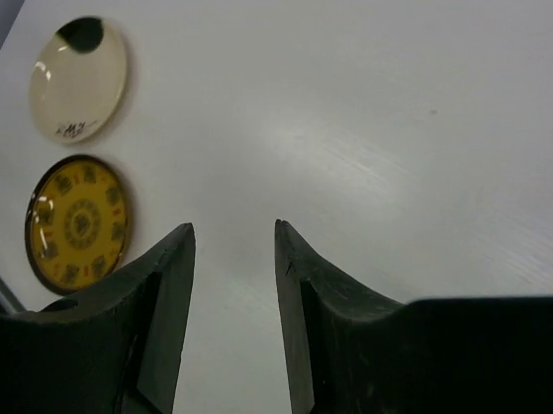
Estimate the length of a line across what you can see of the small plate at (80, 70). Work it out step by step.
True size ≈ 14.8 cm
Edges: (49, 138), (107, 22)
Apparent size = √((107 - 49)² + (138 - 22)²) = 130 px
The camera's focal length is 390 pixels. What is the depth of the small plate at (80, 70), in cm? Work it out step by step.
Distance = focal length × true size / apparent size = 390 × 14.8 / 130 = 44.4 cm
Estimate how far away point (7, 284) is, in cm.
46.1
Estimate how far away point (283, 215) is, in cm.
32.6
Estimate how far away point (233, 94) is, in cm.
36.2
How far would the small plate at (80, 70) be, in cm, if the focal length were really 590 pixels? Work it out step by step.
Distance = focal length × true size / apparent size = 590 × 14.8 / 130 = 67.2 cm
